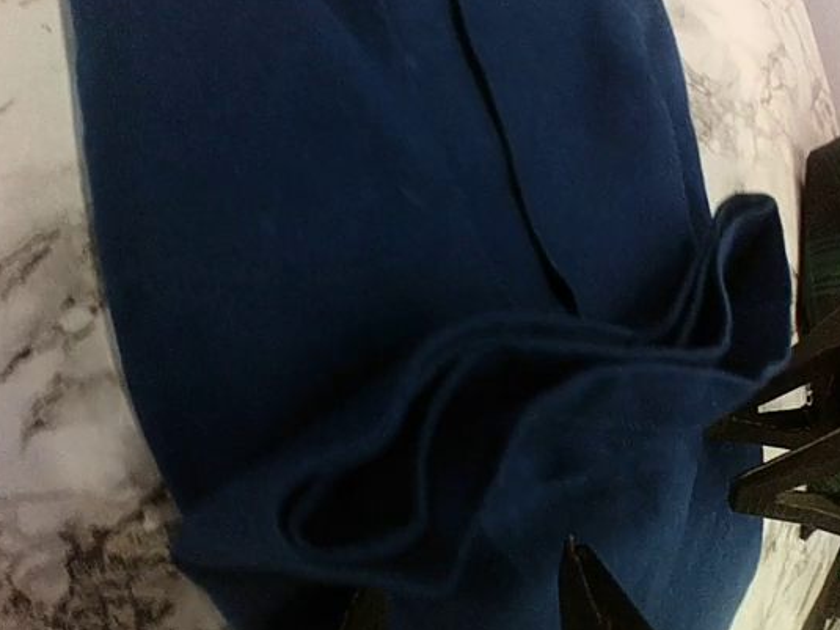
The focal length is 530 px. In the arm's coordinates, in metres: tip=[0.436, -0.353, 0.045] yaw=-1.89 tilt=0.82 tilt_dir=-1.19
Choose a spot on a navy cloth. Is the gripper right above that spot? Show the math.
Navy cloth: at (438, 310)
Going straight down, the gripper lands at: (421, 544)
Offset right in the picture ≈ 0.006 m
Offset up in the picture ≈ 0.052 m
Picture right, in the arm's axes = (cos(yaw), sin(yaw)) = (cos(-1.89), sin(-1.89)) = (-0.314, -0.949)
Picture up, in the arm's axes = (-sin(yaw), cos(yaw)) = (0.949, -0.314)
Move = offset right × picture right + offset up × picture up = 0.006 × (-0.314, -0.949) + 0.052 × (0.949, -0.314) = (0.047, -0.022) m
Target = tip + move = (0.436, -0.353) + (0.047, -0.022) = (0.483, -0.375) m
Distance to move = √(0.047² + (-0.022)²) = 0.052 m
Lined up (within 0.02 m)? 0.052 ≥ 0.02, so no
